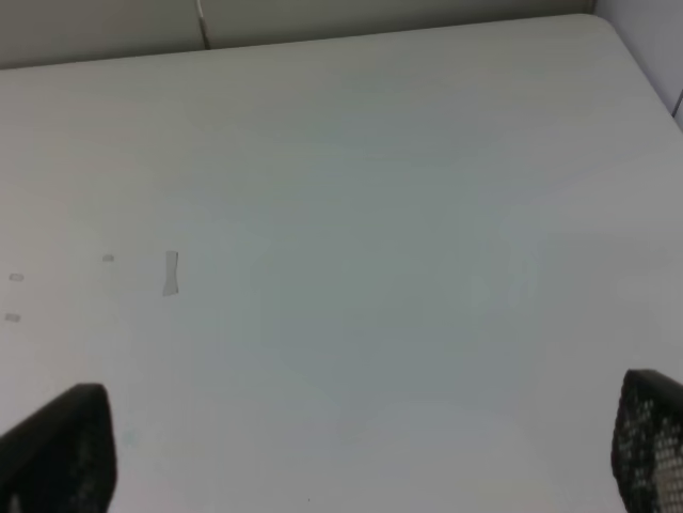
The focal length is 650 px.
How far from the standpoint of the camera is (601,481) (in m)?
0.387

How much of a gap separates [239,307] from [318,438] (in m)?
0.118

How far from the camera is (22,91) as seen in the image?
0.652 meters

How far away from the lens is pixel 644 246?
506mm

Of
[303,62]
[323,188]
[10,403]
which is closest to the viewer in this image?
[10,403]

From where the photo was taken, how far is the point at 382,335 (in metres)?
0.456

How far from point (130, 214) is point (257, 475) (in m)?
0.252

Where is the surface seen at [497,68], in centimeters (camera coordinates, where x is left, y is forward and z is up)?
(-15.6, 66.2, 19.1)

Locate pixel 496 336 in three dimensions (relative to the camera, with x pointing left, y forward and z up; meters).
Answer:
(-0.107, 0.454, -0.055)

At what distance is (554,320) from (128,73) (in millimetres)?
482

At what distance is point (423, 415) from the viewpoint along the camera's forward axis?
41.6 centimetres

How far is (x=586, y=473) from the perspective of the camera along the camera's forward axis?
1.281 ft

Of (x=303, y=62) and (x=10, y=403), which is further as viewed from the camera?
(x=303, y=62)

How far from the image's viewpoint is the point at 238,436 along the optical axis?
409 mm

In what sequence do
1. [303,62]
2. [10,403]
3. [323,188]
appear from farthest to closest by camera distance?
[303,62], [323,188], [10,403]

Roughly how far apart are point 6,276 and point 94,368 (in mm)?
118

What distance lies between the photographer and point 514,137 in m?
0.592

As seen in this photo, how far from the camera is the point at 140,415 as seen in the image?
0.420 meters

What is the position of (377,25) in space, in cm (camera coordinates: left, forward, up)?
(-3.7, 72.3, 25.7)

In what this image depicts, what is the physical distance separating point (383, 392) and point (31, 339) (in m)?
0.249

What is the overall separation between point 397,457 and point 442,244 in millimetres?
179

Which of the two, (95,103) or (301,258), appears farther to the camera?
(95,103)

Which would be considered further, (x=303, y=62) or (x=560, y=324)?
(x=303, y=62)
